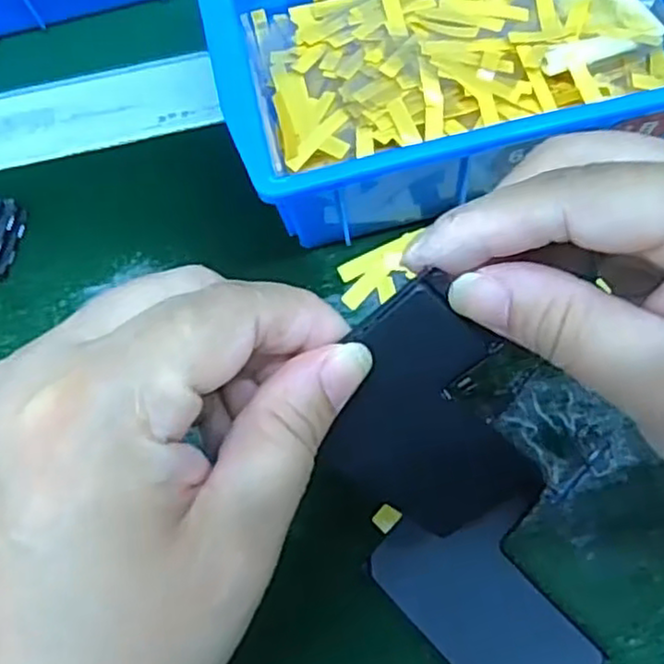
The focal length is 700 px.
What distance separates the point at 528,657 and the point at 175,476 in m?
0.148

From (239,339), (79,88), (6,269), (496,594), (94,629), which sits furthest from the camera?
(79,88)

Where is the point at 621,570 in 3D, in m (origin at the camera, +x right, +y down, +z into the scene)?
(0.099, 0.080, 0.237)

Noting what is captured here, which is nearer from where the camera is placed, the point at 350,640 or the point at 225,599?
the point at 225,599

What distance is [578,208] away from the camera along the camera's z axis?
0.140 m

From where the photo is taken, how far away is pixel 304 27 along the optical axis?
29.5cm

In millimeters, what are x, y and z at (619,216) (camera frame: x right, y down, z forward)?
(59, -24, 136)

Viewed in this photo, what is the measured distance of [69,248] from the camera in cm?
29.9

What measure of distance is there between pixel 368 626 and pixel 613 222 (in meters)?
0.162

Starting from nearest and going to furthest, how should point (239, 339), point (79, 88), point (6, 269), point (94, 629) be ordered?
point (94, 629) → point (239, 339) → point (6, 269) → point (79, 88)

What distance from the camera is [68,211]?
0.304m

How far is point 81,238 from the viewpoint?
300 millimetres

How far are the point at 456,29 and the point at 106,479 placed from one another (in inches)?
9.12

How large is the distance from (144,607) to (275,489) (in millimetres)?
31

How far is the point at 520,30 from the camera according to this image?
0.934 feet

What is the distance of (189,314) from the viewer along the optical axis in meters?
0.144

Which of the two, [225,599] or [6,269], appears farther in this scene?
[6,269]

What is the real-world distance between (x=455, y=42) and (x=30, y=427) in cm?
22.4

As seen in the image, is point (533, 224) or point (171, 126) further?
point (171, 126)

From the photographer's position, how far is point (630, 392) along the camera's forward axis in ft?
0.472

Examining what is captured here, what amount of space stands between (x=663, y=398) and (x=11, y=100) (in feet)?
0.998

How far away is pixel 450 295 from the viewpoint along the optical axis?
165 mm

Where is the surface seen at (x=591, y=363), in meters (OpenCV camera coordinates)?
(0.056, 0.007, 0.146)
